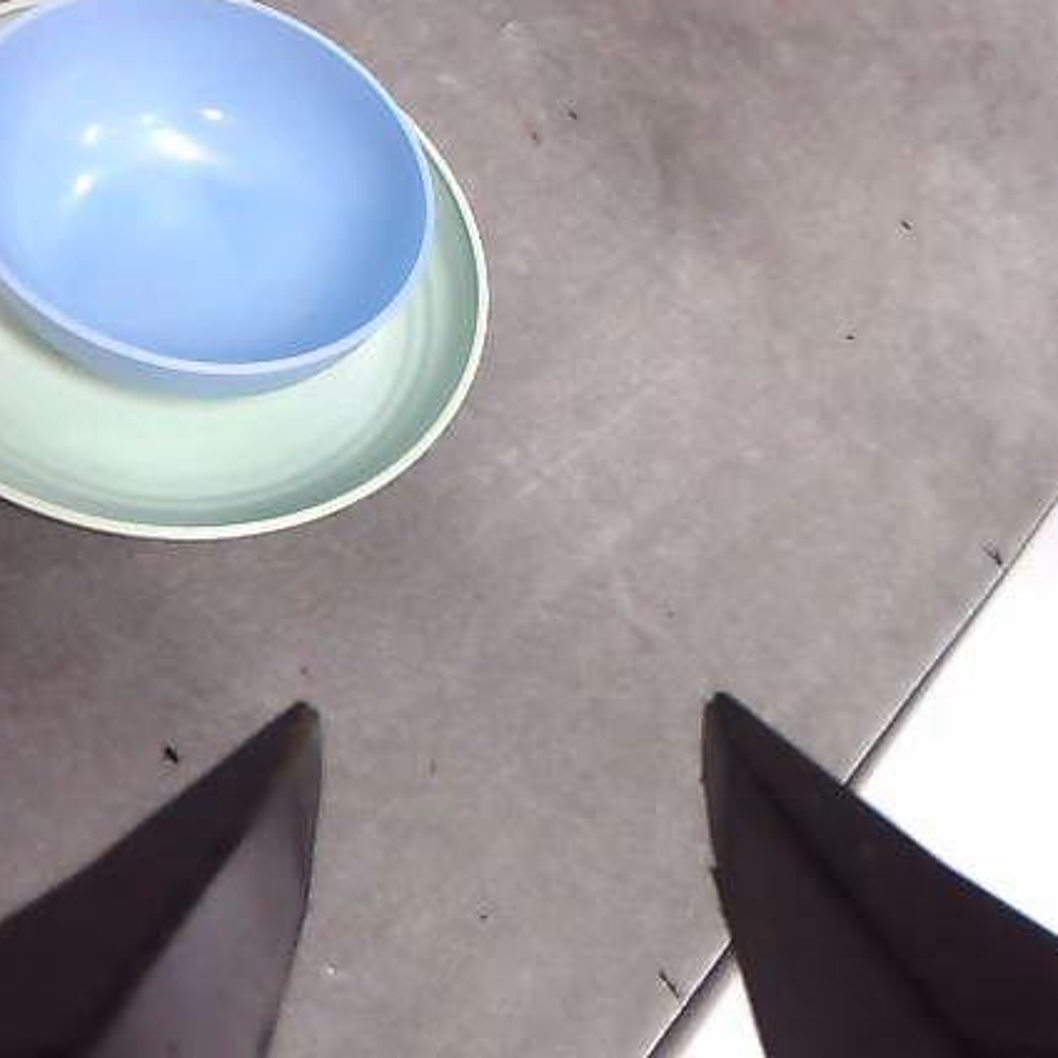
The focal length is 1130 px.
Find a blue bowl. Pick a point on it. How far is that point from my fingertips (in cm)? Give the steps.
Where the fingertips would meet: pixel (524, 732), depth ~ 12.3 cm
Blue bowl: pixel (188, 185), depth ~ 38.6 cm
Ahead = object depth - fingertip depth = 38.6 - 12.3 = 26.3 cm
Right of the fingertips ~ -11.2 cm
Down from the fingertips ~ -12.3 cm
Distance = sqrt(ahead**2 + right**2 + down**2) = sqrt(26.3**2 + (-11.2)**2 + (-12.3)**2) = 31.1 cm
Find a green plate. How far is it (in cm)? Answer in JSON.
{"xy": [66, 445], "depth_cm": 33.0}
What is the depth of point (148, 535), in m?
0.316
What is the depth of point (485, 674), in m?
0.355
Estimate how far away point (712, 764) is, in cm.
11.5
